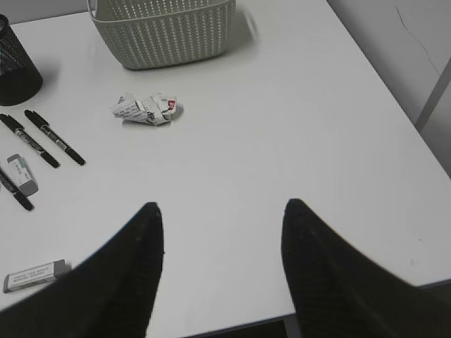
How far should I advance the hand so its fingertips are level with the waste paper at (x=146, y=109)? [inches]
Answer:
12.7 inches
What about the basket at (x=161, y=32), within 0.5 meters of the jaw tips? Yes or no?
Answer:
yes
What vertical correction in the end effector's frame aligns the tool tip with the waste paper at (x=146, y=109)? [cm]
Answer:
down: 5.3 centimeters
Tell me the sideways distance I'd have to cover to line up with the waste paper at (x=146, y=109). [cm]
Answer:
left: 9.1 centimeters
